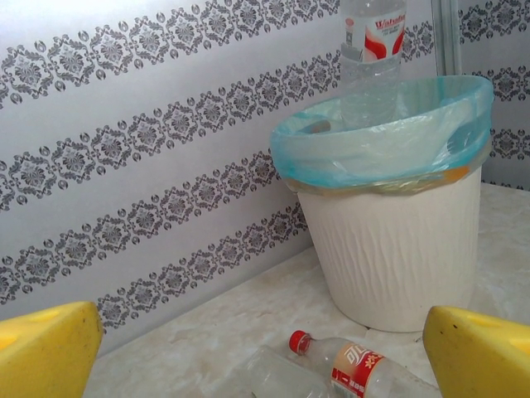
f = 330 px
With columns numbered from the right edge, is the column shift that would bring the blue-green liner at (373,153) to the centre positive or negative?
positive
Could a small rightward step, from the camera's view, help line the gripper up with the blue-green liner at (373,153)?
yes
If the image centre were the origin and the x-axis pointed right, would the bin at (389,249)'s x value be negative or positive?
positive
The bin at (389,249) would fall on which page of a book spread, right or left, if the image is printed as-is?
right
